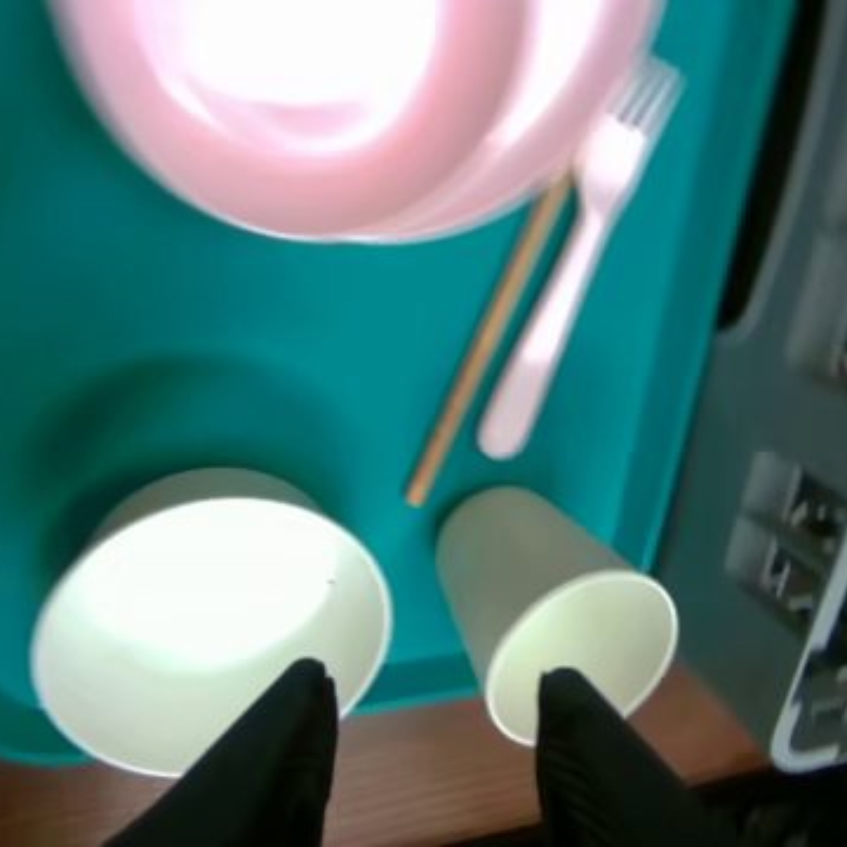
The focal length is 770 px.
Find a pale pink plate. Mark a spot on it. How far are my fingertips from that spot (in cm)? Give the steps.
Where the fingertips would meet: pixel (429, 696), depth: about 9.5 cm
Pale pink plate: pixel (302, 116), depth: about 23.9 cm
Forward = object depth - fingertip depth = 23.9 - 9.5 = 14.4 cm
Right of the fingertips: about -4.1 cm
Down from the fingertips: about -13.1 cm
Total distance = sqrt(forward^2 + right^2 + down^2) = sqrt(14.4^2 + (-4.1)^2 + (-13.1)^2) = 19.9 cm
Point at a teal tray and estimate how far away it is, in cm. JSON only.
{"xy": [102, 342], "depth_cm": 25.3}
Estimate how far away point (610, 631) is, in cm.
30.1
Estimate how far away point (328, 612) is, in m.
0.313
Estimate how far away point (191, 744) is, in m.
0.287
